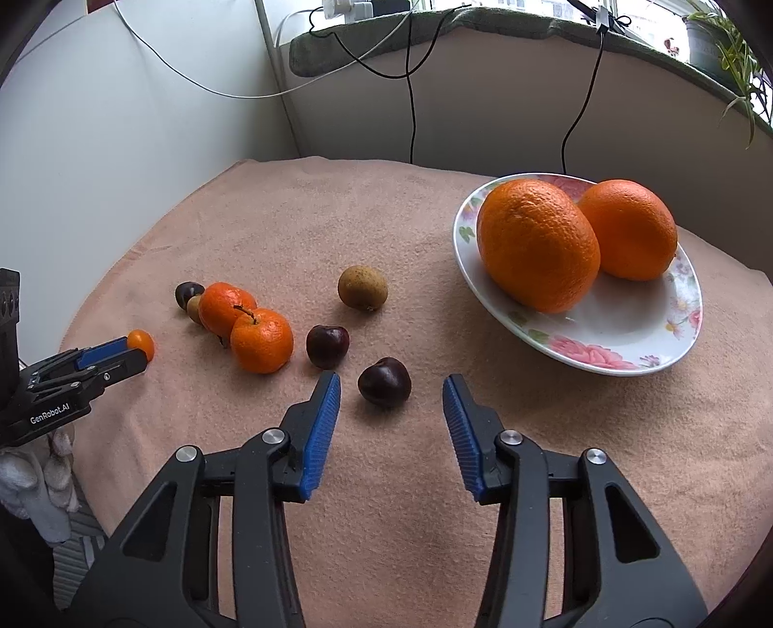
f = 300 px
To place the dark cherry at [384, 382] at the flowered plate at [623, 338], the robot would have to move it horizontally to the right in the image.
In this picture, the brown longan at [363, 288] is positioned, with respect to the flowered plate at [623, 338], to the left.
